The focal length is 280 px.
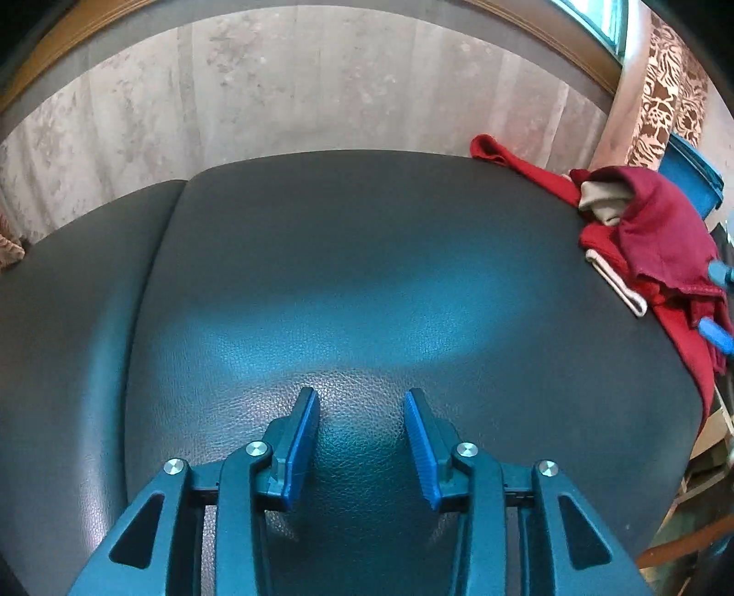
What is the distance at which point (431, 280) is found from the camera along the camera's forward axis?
0.648ft

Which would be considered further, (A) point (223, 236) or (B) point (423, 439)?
(A) point (223, 236)

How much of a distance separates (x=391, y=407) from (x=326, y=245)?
0.135m

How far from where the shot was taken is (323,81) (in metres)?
0.319

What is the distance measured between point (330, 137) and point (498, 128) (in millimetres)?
395

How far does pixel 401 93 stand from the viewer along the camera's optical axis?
0.375 meters

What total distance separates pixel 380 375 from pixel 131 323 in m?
0.179

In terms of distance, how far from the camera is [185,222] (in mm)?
228

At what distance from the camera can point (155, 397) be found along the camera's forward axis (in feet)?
0.406

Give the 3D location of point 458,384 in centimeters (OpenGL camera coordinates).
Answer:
(5.3, -3.8, -14.7)

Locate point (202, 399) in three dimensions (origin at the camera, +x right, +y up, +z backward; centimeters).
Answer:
(-8.7, -4.4, -12.8)

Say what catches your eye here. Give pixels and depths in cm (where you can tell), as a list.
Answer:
- dark red garment [660,229]
- pale patterned wall [298,86]: 31.1 cm
- floral curtain [660,92]
- dark leather cushion [344,275]: 19.4 cm
- blue container [693,173]

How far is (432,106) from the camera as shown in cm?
41.0

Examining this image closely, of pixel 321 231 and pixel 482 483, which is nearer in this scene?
pixel 482 483

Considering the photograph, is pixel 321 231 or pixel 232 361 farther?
pixel 321 231

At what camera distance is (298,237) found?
0.217m

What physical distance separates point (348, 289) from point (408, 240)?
0.249 feet

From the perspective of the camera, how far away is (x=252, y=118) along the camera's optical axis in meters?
0.323
